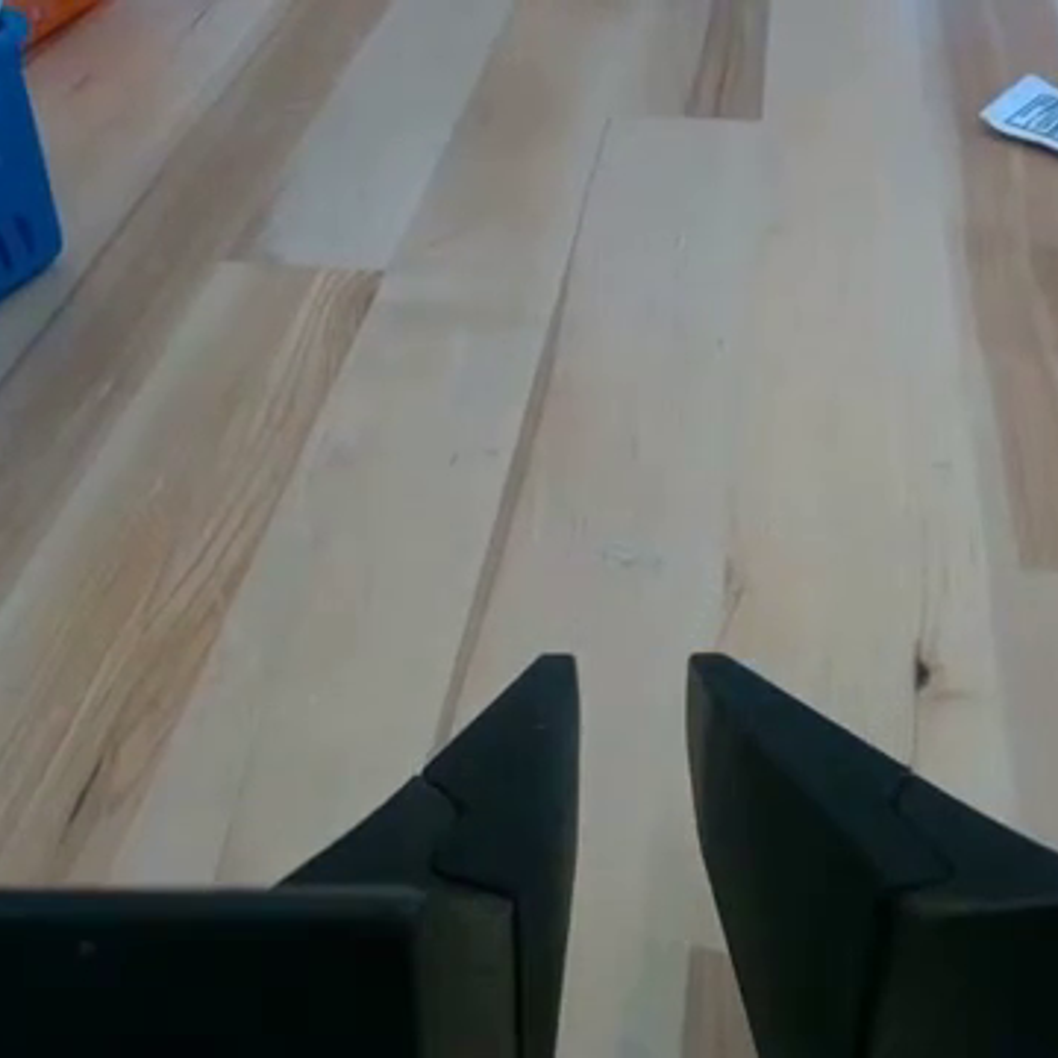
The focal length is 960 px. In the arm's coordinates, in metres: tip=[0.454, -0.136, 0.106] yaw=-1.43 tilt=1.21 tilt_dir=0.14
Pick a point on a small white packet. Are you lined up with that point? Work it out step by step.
Small white packet: at (1044, 116)
Going straight down, the gripper lands at: (615, 912)
Offset right in the image ≈ 0.129 m
Offset up in the image ≈ 0.212 m
Image right, in the arm's axes = (cos(yaw), sin(yaw)) = (cos(-1.43), sin(-1.43)) = (0.140, -0.990)
Image up, in the arm's axes = (-sin(yaw), cos(yaw)) = (0.990, 0.140)
Move = offset right × image right + offset up × image up = 0.129 × (0.140, -0.990) + 0.212 × (0.990, 0.140) = (0.228, -0.098) m
Goal = tip + move = (0.454, -0.136) + (0.228, -0.098) = (0.682, -0.234) m
Length of the move = √(0.228² + (-0.098)²) = 0.248 m
Lined up (within 0.02 m)? 0.248 ≥ 0.02, so no
